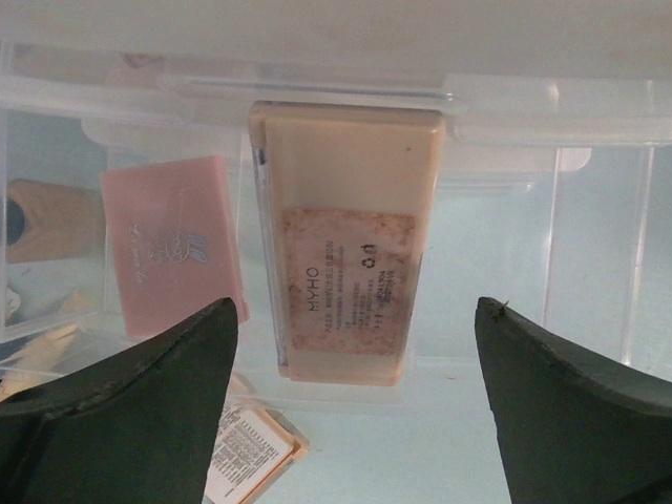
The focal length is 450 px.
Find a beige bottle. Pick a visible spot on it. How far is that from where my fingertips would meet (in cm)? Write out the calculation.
Where the fingertips would meet: pixel (355, 307), depth ≈ 14.9 cm
Beige bottle: pixel (347, 158), depth ≈ 11.3 cm
Forward = object depth - fingertip depth = 11.3 - 14.9 = -3.6 cm
Right of the fingertips ≈ -0.2 cm
Down from the fingertips ≈ -4.2 cm
Straight-line distance = √(forward² + right² + down²) = √((-3.6)² + (-0.2)² + (-4.2)²) = 5.5 cm
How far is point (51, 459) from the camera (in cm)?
6.0
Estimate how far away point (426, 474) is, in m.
0.286
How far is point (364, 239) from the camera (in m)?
0.128
